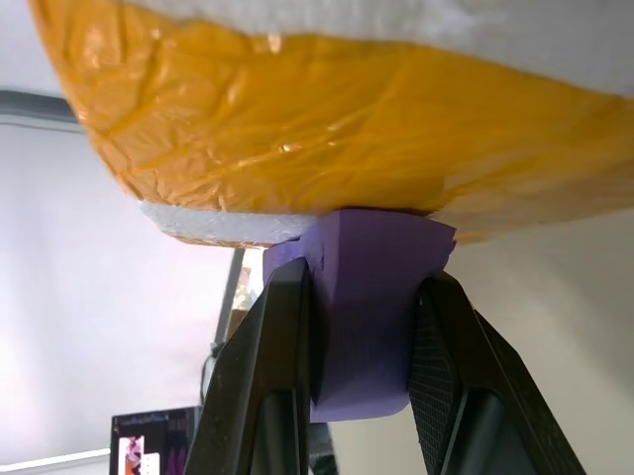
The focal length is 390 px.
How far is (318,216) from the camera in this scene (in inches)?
3.08

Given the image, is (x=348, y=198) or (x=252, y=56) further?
(x=348, y=198)

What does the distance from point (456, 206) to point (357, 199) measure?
2.0 centimetres

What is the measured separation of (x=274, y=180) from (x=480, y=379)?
0.150 ft

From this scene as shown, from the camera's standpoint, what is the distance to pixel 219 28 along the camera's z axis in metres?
0.043

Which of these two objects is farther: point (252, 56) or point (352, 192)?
point (352, 192)

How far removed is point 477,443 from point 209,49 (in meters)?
0.070

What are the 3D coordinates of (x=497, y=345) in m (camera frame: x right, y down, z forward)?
(0.032, 0.019, 0.069)

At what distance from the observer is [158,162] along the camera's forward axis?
64 mm

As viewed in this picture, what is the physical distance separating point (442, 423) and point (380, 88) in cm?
5.4

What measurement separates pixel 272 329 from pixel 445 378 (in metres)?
0.030

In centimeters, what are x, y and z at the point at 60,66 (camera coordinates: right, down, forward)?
(-3.3, -2.3, 5.0)

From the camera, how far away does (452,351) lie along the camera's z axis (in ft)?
0.210

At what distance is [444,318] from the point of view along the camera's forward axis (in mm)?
69

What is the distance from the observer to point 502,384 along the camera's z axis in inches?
2.37

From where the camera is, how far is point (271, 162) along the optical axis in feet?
0.202

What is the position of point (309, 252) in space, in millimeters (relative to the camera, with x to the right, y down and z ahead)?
(-2, 3, 85)

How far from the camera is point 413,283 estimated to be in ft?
0.252

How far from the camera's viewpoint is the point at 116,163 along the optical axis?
0.065 meters
